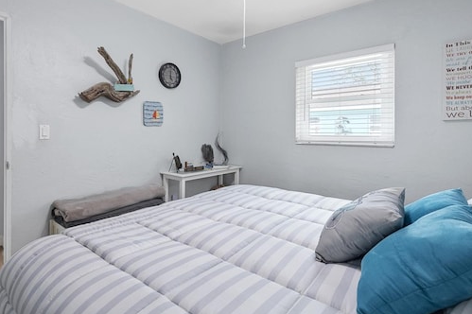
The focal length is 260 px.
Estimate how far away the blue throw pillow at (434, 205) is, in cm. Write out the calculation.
Edge pixels: (404, 215), (463, 194)
True size: about 28.3 cm
Size in the image = sqrt((463 - 404)^2 + (215 - 194)^2) = 63 px
Distance from the camera = focal length * true size / size in the image = 260 * 28.3 / 63 = 116.8 cm
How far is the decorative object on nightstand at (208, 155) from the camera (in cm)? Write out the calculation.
Edge pixels: (206, 143), (208, 167)
True size: about 33.1 cm
Size in the image = sqrt((208 - 206)^2 + (167 - 143)^2) = 24 px
Distance from the camera = focal length * true size / size in the image = 260 * 33.1 / 24 = 358.6 cm
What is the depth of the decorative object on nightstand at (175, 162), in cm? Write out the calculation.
Edge pixels: (174, 152), (174, 171)
True size: about 23.3 cm
Size in the image = 171 - 152 = 19 px
Distance from the camera = focal length * true size / size in the image = 260 * 23.3 / 19 = 318.8 cm
